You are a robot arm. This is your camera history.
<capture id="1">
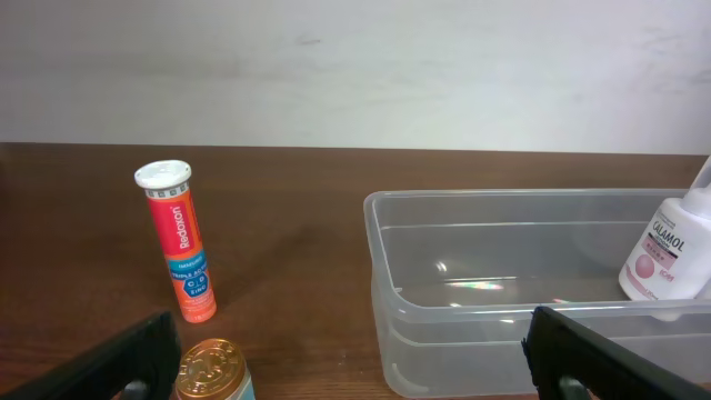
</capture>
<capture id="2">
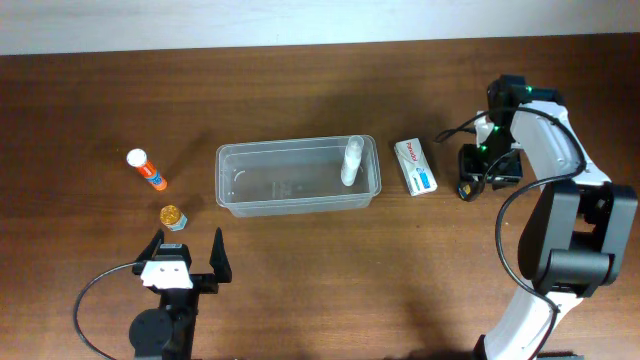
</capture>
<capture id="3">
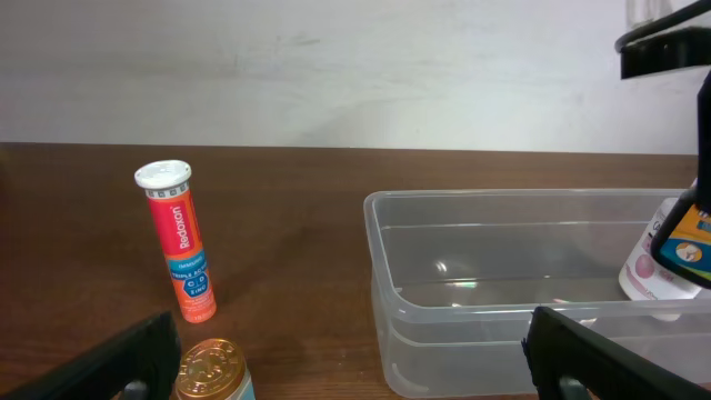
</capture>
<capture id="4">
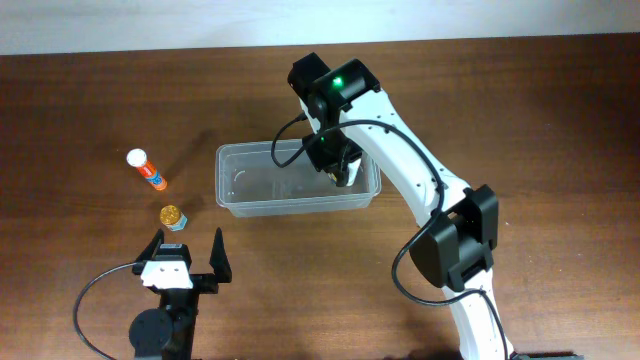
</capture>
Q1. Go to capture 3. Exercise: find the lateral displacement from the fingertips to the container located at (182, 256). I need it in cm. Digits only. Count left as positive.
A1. 12.8

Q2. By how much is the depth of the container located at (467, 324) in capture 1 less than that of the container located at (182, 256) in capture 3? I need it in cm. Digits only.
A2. 5.7

